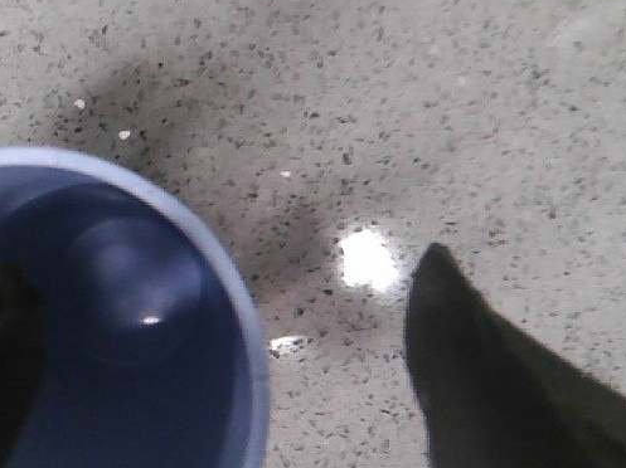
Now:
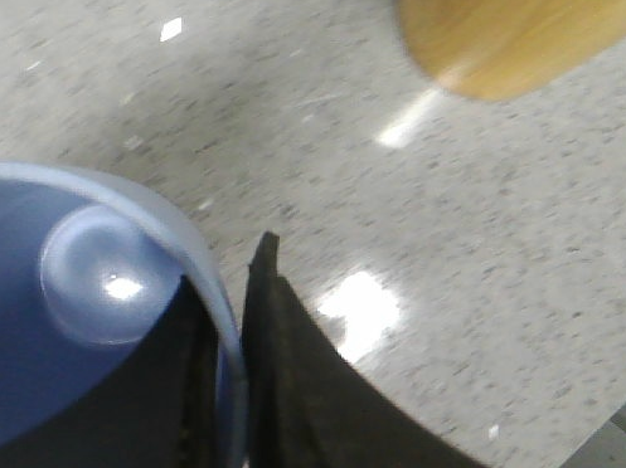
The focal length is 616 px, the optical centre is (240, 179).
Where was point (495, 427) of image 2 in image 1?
out of view
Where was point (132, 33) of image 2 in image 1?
out of view
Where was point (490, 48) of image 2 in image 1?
out of view
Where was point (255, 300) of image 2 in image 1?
on the gripper
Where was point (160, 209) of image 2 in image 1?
moved
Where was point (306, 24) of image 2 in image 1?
out of view
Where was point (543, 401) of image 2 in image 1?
out of view
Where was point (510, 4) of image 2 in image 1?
out of view
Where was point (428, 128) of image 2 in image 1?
out of view
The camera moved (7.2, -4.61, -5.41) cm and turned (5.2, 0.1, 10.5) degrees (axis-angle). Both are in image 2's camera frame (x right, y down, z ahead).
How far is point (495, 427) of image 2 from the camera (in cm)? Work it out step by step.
In image 1: out of view, so can't triangulate
Depth ~ 25.0 cm
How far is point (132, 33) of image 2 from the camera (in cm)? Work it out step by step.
In image 1: out of view, so can't triangulate
Depth ~ 27.4 cm
